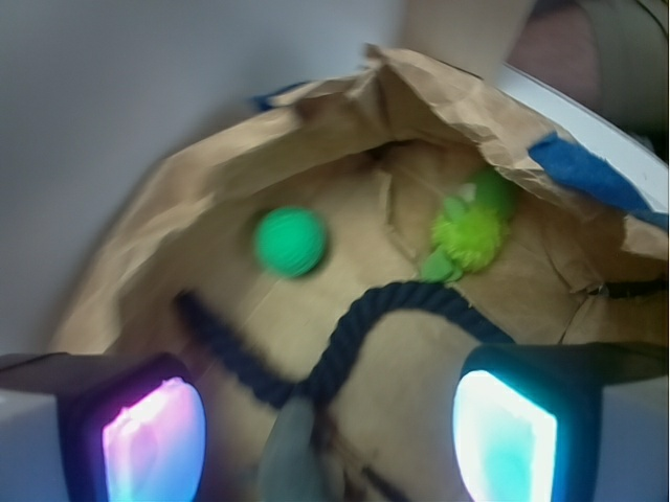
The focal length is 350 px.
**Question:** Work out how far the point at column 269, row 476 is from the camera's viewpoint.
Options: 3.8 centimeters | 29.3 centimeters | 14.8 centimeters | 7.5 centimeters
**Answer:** 14.8 centimeters

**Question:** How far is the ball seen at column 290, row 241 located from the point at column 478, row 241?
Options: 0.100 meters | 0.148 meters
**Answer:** 0.100 meters

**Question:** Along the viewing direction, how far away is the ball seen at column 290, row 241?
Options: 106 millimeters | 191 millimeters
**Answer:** 191 millimeters

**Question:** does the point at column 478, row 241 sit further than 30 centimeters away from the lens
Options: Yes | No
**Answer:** No

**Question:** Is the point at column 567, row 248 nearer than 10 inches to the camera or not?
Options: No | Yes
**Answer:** Yes

